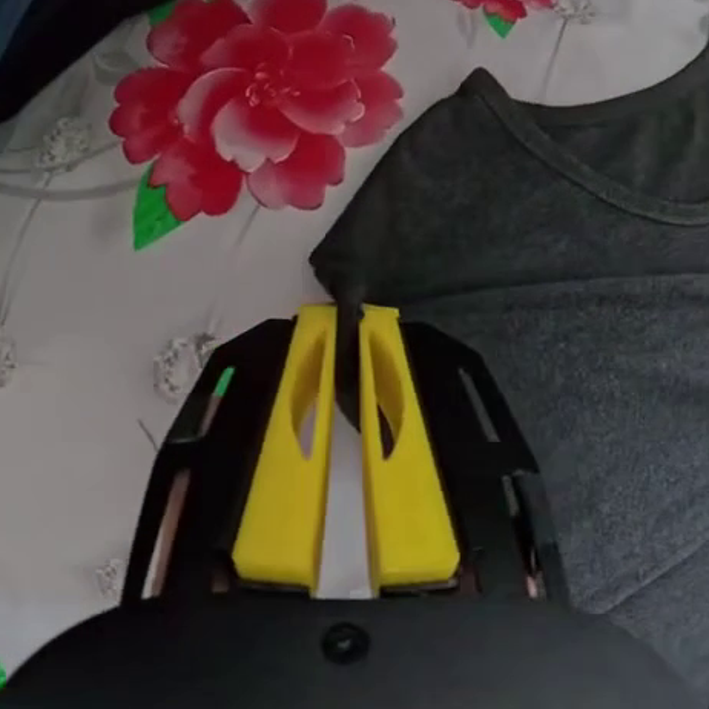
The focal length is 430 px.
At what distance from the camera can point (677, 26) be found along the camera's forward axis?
177 mm

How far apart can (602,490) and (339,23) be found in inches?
10.07

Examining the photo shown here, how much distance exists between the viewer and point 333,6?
16.9 cm

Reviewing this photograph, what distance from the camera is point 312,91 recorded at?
0.171 m

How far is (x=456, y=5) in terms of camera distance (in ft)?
0.562

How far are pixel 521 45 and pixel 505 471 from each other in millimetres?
211

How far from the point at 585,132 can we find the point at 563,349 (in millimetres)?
108

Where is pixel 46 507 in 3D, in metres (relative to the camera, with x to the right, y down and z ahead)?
(-0.151, 0.080, 0.176)

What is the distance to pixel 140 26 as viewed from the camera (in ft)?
0.537

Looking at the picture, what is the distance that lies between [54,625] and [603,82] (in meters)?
0.422

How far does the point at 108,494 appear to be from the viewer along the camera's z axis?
177 mm

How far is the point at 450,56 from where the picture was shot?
0.568 feet

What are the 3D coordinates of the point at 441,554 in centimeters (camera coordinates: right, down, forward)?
(1.4, 3.3, 6.6)

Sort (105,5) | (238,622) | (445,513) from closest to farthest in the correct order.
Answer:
(238,622) < (445,513) < (105,5)

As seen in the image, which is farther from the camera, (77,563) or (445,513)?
(77,563)

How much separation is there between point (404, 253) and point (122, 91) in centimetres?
15.9

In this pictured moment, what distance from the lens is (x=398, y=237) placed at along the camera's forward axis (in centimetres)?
17.4

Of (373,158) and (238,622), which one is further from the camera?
(373,158)

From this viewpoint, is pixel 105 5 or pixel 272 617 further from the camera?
pixel 105 5

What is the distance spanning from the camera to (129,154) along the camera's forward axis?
0.169 meters

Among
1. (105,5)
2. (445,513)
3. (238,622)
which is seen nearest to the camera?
(238,622)

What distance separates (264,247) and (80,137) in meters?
0.112

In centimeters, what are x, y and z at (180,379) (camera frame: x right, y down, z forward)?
(-7.4, 1.2, 17.6)
